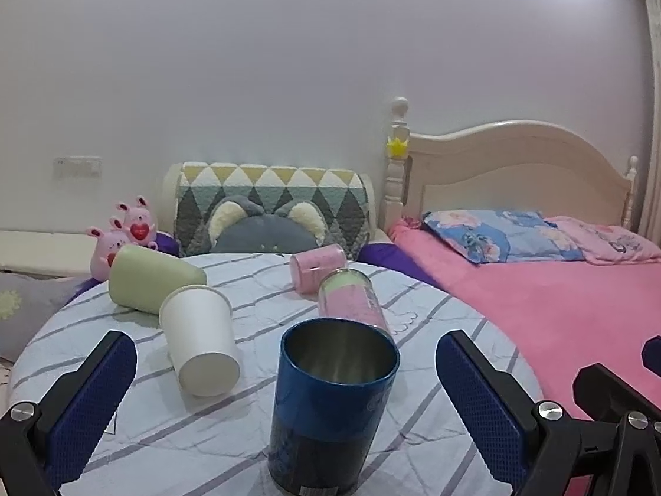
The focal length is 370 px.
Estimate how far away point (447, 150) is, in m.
1.361
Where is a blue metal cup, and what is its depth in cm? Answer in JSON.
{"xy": [330, 407], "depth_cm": 16.3}
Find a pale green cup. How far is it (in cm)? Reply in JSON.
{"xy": [149, 279], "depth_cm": 39.2}
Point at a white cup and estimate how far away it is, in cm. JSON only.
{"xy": [202, 339], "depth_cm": 28.2}
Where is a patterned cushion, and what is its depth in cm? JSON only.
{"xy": [271, 204], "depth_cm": 121.1}
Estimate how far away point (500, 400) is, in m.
0.070
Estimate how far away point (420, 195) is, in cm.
141.3
